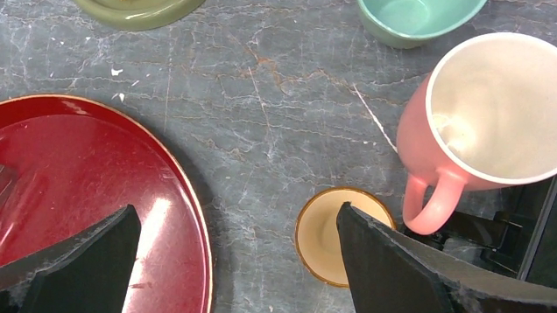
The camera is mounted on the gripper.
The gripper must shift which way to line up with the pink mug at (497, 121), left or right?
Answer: Right.
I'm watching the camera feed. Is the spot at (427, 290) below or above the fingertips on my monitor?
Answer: Below.
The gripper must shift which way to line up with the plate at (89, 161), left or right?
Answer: Left.
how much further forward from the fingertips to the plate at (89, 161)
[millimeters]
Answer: 133mm.
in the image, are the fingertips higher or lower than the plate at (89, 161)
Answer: Lower.
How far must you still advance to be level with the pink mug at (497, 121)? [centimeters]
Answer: 10.4cm.
